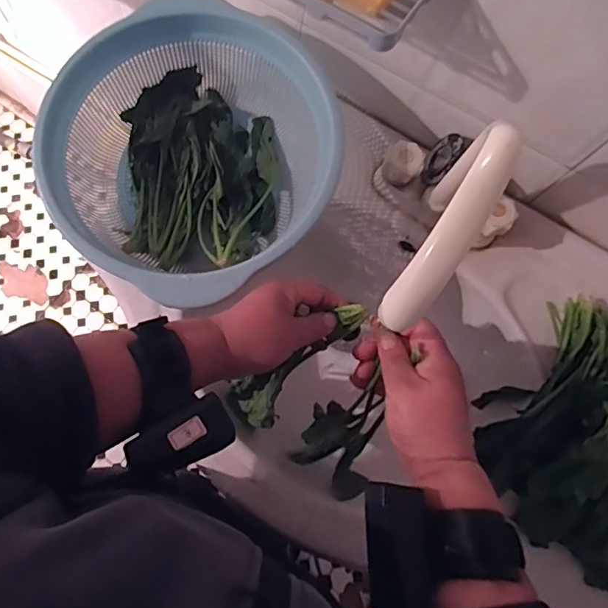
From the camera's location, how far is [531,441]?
0.52 metres

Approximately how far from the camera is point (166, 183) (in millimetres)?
534

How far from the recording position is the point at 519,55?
41.8 centimetres

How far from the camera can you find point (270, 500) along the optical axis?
0.52 m

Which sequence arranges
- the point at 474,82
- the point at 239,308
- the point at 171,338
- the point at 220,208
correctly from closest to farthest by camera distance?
the point at 171,338
the point at 239,308
the point at 474,82
the point at 220,208

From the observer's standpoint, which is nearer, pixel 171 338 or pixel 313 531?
pixel 171 338

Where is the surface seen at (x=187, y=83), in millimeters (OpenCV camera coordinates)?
(-134, -252, 534)

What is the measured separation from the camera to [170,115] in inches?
21.06

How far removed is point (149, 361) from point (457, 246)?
211 mm

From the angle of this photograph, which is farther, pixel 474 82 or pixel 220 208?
pixel 220 208

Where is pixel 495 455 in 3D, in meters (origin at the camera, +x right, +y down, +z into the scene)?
(0.171, 0.133, 0.536)

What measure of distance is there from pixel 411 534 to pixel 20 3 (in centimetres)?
109.7

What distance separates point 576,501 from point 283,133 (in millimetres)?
439

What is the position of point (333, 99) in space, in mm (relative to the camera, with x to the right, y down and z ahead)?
(26, -193, 461)

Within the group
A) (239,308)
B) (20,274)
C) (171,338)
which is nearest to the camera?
(171,338)

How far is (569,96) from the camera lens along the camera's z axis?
43.3 cm

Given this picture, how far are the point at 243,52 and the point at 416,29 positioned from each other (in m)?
0.20

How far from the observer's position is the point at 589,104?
16.98 inches

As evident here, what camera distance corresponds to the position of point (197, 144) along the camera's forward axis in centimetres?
54.0

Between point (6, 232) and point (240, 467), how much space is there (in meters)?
1.15

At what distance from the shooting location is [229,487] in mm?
518

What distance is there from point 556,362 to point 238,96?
43.1cm

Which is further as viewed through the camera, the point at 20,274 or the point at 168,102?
the point at 20,274
